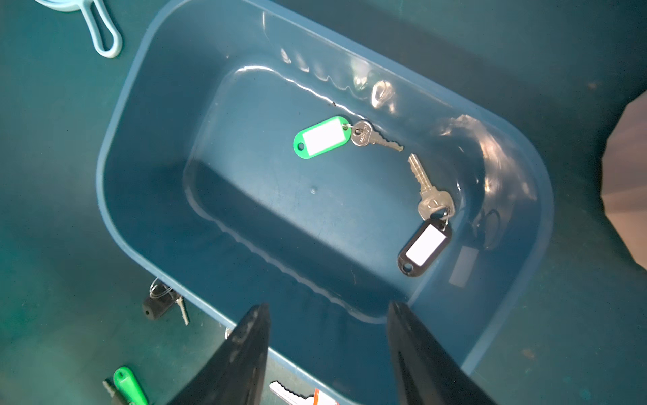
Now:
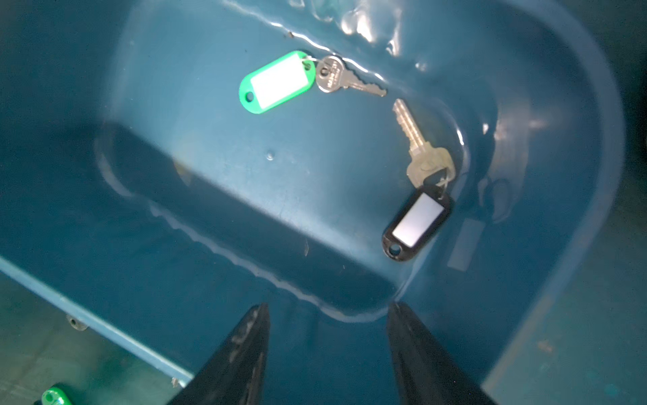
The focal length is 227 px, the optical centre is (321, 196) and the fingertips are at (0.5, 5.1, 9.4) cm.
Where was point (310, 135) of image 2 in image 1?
[345, 177]
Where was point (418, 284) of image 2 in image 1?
[425, 295]
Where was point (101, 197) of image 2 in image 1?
[187, 216]
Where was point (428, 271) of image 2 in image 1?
[433, 285]
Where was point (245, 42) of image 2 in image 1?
[298, 107]
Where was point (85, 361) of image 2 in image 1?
[150, 347]
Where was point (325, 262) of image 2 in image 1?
[352, 274]
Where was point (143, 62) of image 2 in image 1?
[223, 117]
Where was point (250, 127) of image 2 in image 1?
[299, 168]
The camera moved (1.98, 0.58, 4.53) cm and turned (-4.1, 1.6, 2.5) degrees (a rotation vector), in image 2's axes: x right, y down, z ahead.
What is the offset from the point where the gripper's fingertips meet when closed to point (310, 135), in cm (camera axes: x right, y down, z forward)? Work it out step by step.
In image 1: (345, 177)
Lens distortion: small
With the camera's turn undone = (345, 177) rotated by (4.1, -1.6, -2.5) degrees = (338, 160)
Disparity in x = 338 − 310 = 28 px
Pixels from centre = 338 − 321 = 17 px
Depth = (focal length × move right − pixels from centre × move ahead) / disparity = (227 × 1.98 − 17 × 4.53) / 28 = (449.46 − 77.01) / 28 = 372.45 / 28 = 13.3 cm
Right of the camera ≈ -0.6 cm
Down from the camera ≈ -3.3 cm
Offset = (right, down, depth) − fingertips = (-0.6, -3.3, 13.3) − (0.5, 5.1, 9.4) = (-1.1, -8.4, 3.9) cm
Would closing now pinch that exact spot? no
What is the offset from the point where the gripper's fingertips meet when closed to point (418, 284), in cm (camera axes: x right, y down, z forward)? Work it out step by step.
In image 1: (425, 295)
Lens distortion: small, but non-square pixels can throw off triangulation
Estimated depth ≈ 13.5 cm
Right of the camera ≈ 5.7 cm
Down from the camera ≈ 4.9 cm
Offset = (right, down, depth) − fingertips = (5.7, 4.9, 13.5) − (0.5, 5.1, 9.4) = (5.2, -0.2, 4.1) cm
Would closing now pinch that exact spot? no
